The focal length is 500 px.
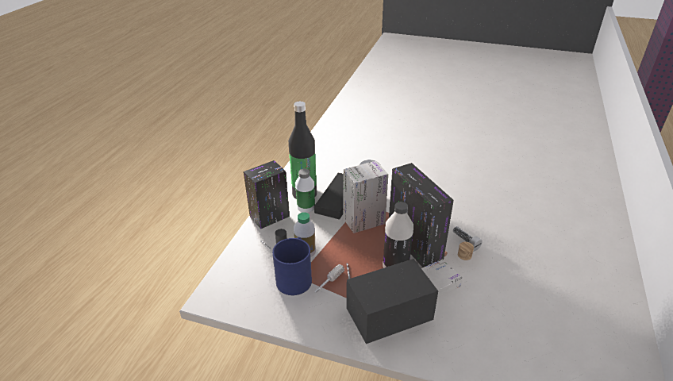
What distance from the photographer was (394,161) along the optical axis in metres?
1.654

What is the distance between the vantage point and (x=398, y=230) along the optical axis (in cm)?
115.9

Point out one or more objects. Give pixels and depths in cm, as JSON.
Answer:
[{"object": "box", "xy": [364, 196], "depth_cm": 130.5}]

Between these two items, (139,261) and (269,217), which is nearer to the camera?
(269,217)

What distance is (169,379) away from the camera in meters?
1.710

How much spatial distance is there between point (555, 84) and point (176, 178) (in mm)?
1917

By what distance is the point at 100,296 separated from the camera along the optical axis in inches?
79.13

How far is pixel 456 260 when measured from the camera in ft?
4.200

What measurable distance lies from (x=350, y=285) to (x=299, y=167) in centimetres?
44.9

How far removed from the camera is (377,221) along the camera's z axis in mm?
1377

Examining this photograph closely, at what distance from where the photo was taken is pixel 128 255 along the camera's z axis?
86.64 inches

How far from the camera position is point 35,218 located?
240.8 centimetres

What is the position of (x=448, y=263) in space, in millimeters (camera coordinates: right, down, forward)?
(287, 188, 1271)

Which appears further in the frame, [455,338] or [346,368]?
[346,368]

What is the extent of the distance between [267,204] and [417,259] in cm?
42.7

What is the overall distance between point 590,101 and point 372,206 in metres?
1.203

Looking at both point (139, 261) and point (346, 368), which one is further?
point (139, 261)

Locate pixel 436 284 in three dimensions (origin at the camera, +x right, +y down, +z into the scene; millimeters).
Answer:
(238, 223, 1176)
